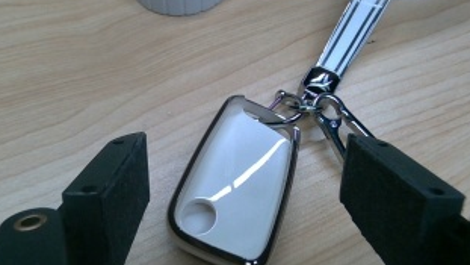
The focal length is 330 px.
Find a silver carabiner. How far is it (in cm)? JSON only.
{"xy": [327, 100], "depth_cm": 15.2}
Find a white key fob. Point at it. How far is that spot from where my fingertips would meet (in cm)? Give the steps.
Where the fingertips would meet: at (244, 156), depth ~ 11.2 cm
White key fob: at (227, 209), depth ~ 12.1 cm
Forward = object depth - fingertip depth = 12.1 - 11.2 = 0.9 cm
Right of the fingertips ~ -0.5 cm
Down from the fingertips ~ 2.0 cm
Distance = sqrt(forward**2 + right**2 + down**2) = sqrt(0.9**2 + (-0.5)**2 + 2.0**2) = 2.2 cm
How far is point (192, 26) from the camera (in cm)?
18.4
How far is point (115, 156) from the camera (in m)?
0.082
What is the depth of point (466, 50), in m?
0.177
